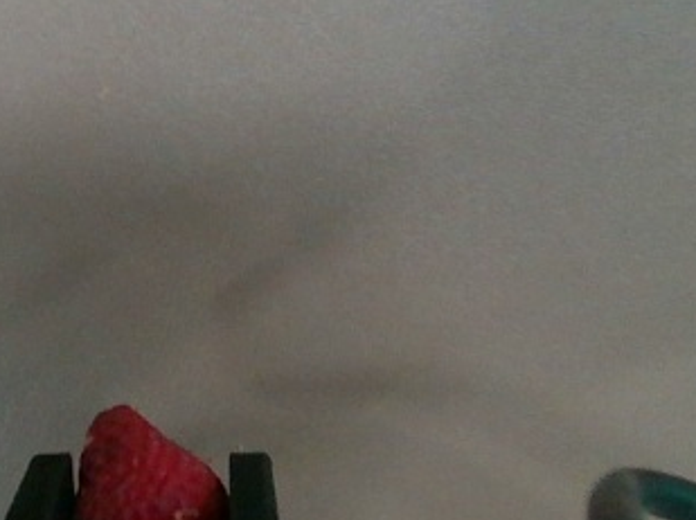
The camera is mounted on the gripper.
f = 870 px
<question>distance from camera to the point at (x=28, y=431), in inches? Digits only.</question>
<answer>7.5</answer>
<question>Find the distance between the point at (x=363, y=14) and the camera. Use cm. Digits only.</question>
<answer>16.6</answer>
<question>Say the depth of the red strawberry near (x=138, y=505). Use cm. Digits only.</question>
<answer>14.3</answer>
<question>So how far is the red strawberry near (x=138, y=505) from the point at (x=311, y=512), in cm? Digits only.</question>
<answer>7.1</answer>
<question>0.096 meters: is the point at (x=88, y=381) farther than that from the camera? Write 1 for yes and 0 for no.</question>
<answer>1</answer>
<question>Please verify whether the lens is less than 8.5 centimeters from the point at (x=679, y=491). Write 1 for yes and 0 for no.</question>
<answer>0</answer>
